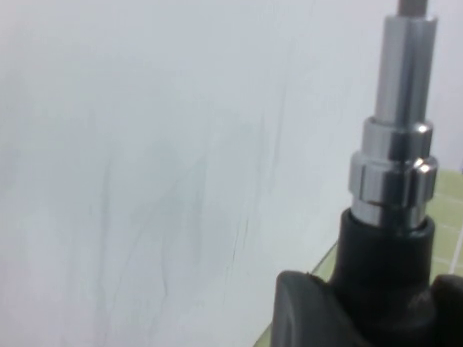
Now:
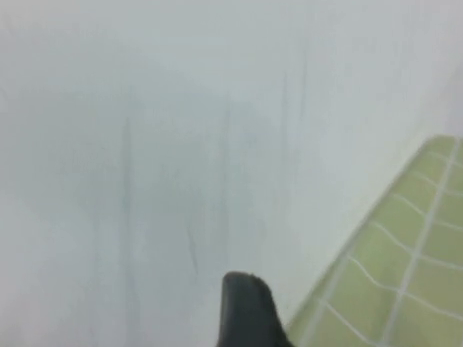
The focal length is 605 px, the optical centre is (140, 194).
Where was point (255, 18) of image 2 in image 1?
[233, 64]
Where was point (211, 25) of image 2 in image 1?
[190, 73]
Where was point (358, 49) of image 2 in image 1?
[332, 88]
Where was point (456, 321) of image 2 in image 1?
out of view
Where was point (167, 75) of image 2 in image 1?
[146, 120]
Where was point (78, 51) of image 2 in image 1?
[62, 102]
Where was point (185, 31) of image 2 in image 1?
[165, 79]
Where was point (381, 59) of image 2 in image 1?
[355, 96]
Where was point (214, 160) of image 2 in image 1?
[189, 196]
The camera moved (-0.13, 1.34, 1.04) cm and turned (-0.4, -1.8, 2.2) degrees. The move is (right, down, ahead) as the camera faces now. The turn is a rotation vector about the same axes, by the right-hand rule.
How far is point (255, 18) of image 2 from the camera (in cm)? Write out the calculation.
In image 1: (233, 64)
Lens distortion: small
Corrected for the turn = (233, 64) rotated by (0.4, 1.8, -2.2) degrees = (248, 55)
Parallax in y = 55 − 18 = 37 px
Pixels from centre = 55 − 194 = -139 px
Depth = (focal length × move down − pixels from centre × move ahead) ÷ parallax = (605 × 1.34 − (-139) × 1.04) ÷ 37 = (810.7 − (-144.56)) ÷ 37 = 955.26 ÷ 37 = 25.8 cm
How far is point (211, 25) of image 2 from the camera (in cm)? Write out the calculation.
In image 1: (190, 73)
Lens distortion: small
Corrected for the turn = (190, 73) rotated by (0.4, 1.8, -2.2) degrees = (204, 66)
Parallax in y = 66 − 25 = 41 px
Pixels from centre = 66 − 194 = -128 px
Depth = (focal length × move down − pixels from centre × move ahead) ÷ parallax = (605 × 1.34 − (-128) × 1.04) ÷ 41 = (810.7 − (-133.12)) ÷ 41 = 943.82 ÷ 41 = 23.0 cm
